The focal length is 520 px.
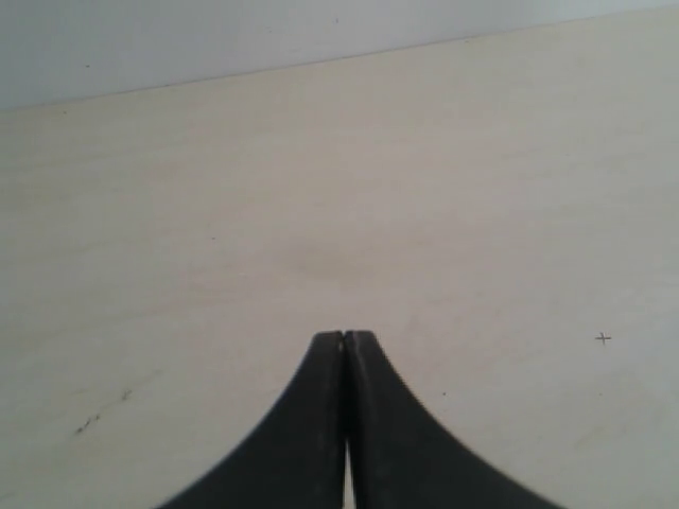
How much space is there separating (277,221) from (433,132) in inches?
7.06

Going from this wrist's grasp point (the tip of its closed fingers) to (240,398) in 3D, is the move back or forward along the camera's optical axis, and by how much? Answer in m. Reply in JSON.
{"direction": "forward", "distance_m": 0.199}

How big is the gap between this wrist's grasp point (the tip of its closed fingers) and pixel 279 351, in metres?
0.23

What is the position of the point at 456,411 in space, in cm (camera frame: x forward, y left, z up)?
(30.9, -7.0, -10.7)

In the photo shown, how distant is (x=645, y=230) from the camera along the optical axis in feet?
1.31

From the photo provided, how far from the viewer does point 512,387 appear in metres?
0.32

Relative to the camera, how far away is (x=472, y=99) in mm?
529

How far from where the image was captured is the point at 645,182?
0.44m

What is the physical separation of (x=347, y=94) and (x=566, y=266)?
0.915 ft

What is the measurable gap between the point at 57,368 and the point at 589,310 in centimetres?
35.0

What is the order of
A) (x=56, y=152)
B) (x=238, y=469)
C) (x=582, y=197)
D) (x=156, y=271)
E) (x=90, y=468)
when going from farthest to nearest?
(x=56, y=152) → (x=582, y=197) → (x=156, y=271) → (x=90, y=468) → (x=238, y=469)

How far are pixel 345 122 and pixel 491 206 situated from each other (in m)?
0.17

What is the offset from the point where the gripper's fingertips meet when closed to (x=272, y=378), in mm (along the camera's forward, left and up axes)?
(208, 43, -60)

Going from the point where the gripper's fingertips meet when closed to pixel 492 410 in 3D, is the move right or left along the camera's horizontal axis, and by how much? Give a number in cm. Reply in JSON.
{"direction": "right", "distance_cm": 8.9}

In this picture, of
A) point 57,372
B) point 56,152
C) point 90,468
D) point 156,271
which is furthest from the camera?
point 56,152

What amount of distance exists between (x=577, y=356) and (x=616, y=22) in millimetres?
475

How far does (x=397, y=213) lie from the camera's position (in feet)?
1.38

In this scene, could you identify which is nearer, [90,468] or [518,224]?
[90,468]

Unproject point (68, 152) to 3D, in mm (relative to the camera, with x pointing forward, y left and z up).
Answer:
(490, 250, 73)

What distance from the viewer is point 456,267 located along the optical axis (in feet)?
1.25

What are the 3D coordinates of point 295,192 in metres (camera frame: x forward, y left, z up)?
(0.443, 0.036, 0.033)

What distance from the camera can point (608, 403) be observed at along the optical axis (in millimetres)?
310

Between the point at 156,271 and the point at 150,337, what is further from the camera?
the point at 156,271

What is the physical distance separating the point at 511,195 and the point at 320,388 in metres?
0.38

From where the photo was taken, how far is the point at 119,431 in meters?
0.31

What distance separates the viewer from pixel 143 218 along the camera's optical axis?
1.400 feet

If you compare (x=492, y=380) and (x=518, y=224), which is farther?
(x=518, y=224)
